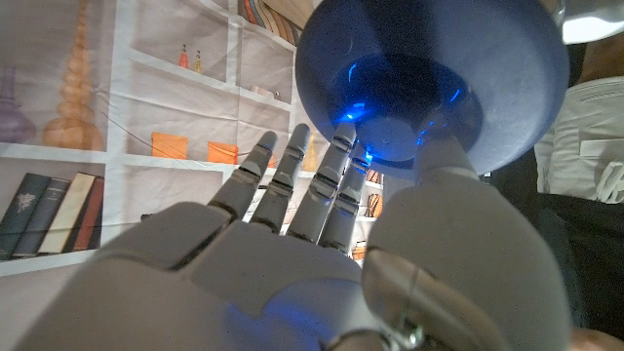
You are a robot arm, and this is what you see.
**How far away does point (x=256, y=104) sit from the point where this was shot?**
51 cm

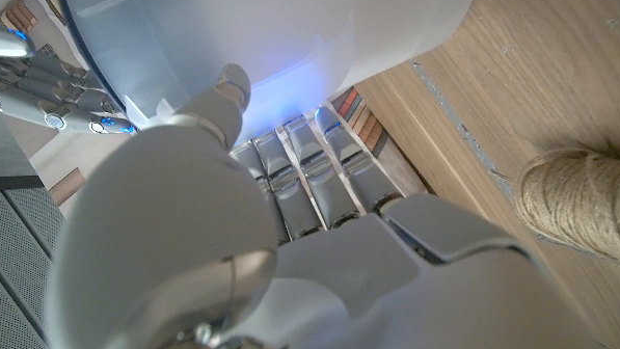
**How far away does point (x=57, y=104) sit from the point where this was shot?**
22 cm

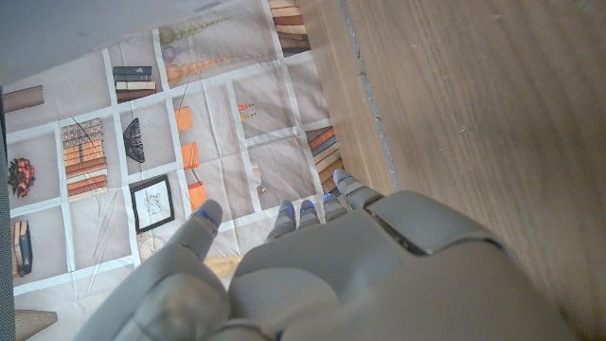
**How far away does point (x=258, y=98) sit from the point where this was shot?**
55 cm

